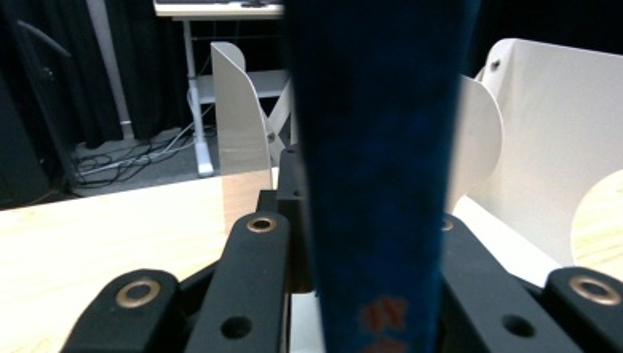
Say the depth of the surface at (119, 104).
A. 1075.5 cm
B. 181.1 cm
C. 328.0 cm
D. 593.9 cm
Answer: B. 181.1 cm
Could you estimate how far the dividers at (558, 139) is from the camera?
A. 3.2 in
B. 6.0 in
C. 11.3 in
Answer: C. 11.3 in
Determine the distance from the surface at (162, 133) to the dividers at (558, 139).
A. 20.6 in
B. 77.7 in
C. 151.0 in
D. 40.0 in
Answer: B. 77.7 in
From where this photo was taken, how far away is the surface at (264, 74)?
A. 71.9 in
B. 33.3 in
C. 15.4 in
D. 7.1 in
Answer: A. 71.9 in
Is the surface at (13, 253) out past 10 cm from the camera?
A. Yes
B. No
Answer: A. Yes
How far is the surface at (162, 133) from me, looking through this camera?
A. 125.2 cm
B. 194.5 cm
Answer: B. 194.5 cm
